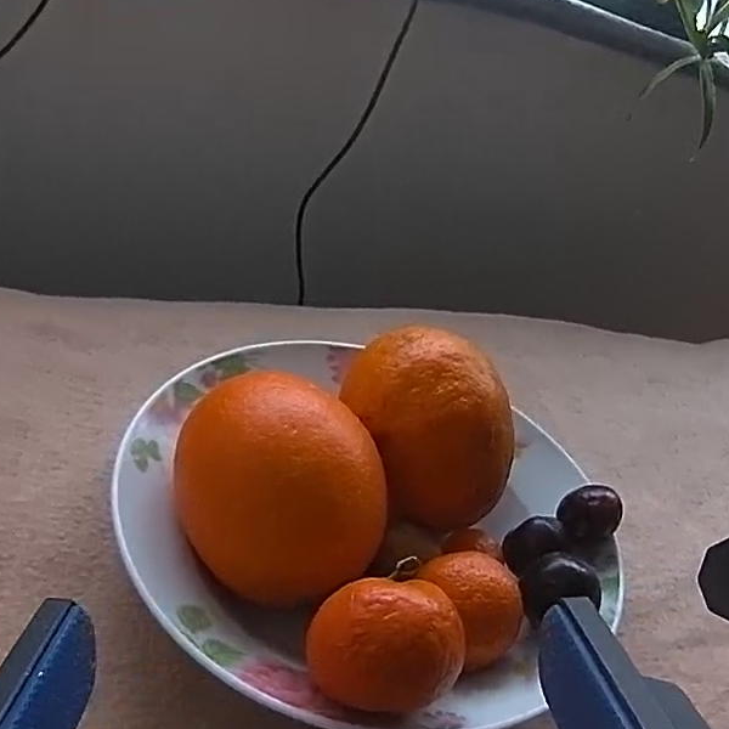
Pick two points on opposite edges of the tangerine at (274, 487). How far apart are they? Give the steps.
True size ≈ 6.2 cm
Edge pixels: (186, 537), (368, 435)
Size in pixels = √((368 − 186)² + (537 − 435)²) = 209 px
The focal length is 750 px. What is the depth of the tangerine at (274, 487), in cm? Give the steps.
Distance = focal length × true size ÷ size in pixels = 750 × 6.2 ÷ 209 = 22.2 cm
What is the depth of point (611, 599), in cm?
23.7
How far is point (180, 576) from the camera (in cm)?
21.8
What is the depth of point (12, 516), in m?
0.243
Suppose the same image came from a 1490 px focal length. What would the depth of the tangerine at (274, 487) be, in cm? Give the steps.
Distance = focal length × true size ÷ size in pixels = 1490 × 6.2 ÷ 209 = 44.2 cm
